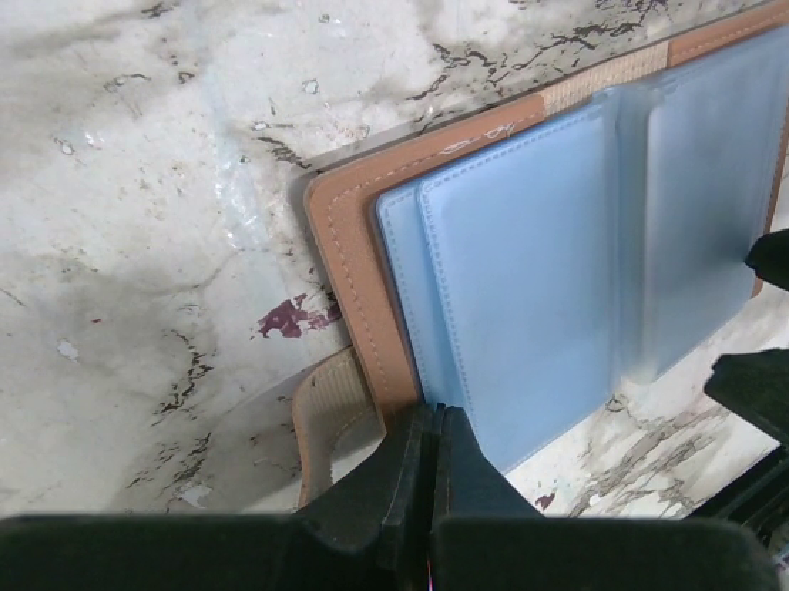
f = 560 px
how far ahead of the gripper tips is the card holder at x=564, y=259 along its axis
1.2 in.
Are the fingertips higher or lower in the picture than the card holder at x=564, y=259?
Lower.
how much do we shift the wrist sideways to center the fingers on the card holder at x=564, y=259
Right 1.3 in.
